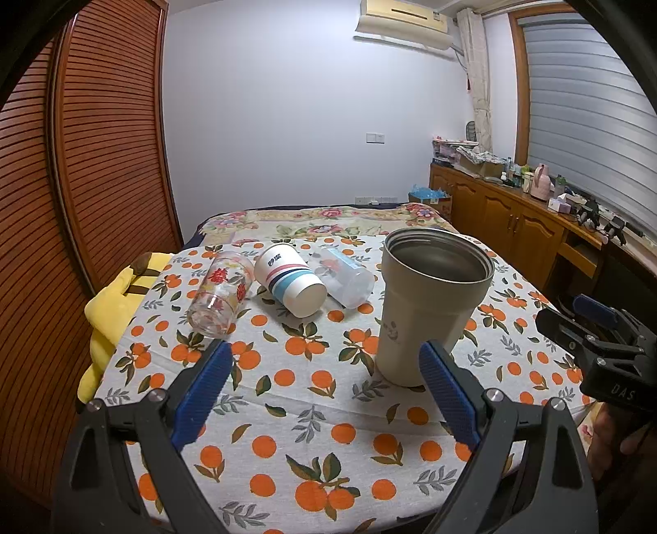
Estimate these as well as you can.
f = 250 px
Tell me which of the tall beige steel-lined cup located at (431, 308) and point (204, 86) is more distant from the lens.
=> point (204, 86)
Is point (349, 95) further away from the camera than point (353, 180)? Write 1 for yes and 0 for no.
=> 0
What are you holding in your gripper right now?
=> Nothing
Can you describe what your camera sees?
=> Several cups, some lying on their sides and one standing upright, are on a patterned cloth in a room with wooden furniture, with gripper jaws in the foreground.
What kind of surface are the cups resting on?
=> A white cloth with an orange fruit and leaf print
